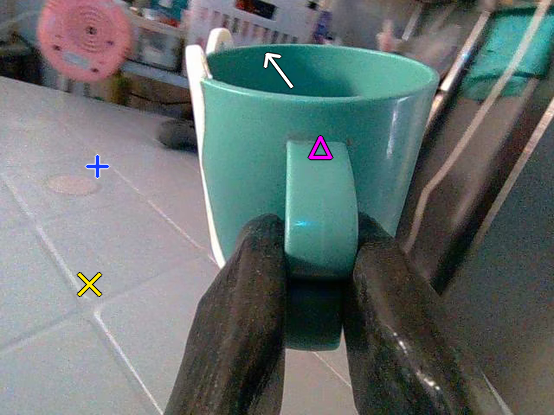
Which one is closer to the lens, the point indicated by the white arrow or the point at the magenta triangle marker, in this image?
point at the magenta triangle marker
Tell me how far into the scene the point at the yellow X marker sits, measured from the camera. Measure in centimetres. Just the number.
25.0
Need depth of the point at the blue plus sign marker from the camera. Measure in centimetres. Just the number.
42.7
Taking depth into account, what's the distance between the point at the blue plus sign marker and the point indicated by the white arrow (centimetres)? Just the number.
34.5
